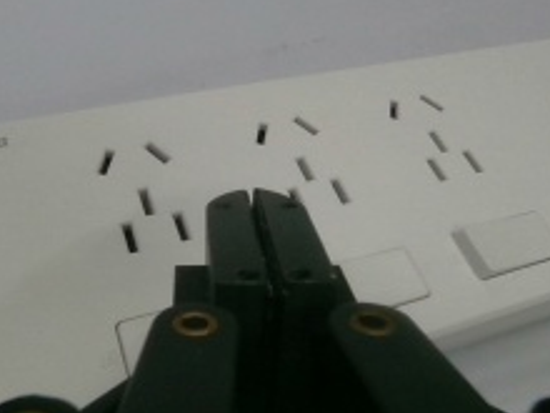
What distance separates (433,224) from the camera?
0.148m

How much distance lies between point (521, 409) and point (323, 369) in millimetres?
93

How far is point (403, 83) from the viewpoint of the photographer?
177 millimetres

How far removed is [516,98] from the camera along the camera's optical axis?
0.186 meters

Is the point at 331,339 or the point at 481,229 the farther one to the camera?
the point at 481,229

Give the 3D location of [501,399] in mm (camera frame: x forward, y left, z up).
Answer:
(150, -58, -50)

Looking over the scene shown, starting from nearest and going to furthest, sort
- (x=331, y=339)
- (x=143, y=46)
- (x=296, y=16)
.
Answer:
(x=331, y=339) → (x=143, y=46) → (x=296, y=16)

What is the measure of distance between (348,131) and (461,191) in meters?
0.034

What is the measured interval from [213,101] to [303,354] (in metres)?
0.092

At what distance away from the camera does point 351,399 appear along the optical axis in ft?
0.222

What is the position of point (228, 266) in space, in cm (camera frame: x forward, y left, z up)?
(8.3, 0.7, -0.9)

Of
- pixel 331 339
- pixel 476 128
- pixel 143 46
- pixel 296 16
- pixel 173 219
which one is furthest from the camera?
pixel 296 16

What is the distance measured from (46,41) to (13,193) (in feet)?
0.291

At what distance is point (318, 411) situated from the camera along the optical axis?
0.262 feet

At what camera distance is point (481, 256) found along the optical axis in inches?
5.66

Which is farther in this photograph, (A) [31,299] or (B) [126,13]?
(B) [126,13]

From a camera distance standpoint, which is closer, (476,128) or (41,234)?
(41,234)

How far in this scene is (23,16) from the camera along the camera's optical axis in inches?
7.56

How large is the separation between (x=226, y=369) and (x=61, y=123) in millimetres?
99

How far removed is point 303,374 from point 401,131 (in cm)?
10.1

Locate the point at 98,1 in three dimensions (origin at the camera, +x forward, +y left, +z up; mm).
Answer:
(206, 70, 81)

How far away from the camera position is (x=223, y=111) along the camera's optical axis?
0.153 m

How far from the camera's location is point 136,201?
13.0 cm
